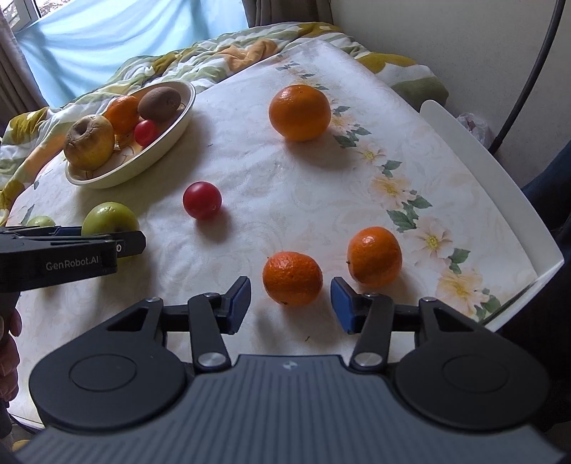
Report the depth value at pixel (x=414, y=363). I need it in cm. 5.2
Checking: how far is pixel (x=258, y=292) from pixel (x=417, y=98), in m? 0.500
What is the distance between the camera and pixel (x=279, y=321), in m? 0.156
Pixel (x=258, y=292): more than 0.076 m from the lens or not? yes
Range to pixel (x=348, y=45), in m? 0.721
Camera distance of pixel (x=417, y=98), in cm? 45.7
